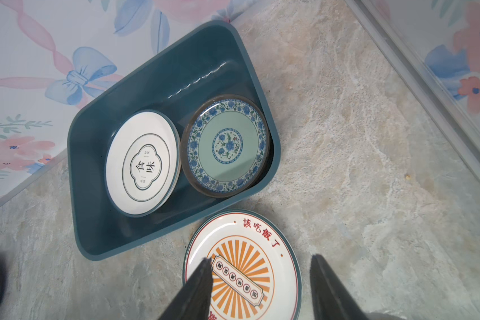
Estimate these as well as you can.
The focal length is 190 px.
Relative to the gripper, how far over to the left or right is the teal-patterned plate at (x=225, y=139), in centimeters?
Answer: left 4.7cm
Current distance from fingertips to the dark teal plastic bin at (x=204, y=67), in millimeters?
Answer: 330mm
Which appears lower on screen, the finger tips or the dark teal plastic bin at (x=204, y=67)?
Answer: the finger tips
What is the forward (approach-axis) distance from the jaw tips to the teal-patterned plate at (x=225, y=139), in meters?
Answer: 0.224m
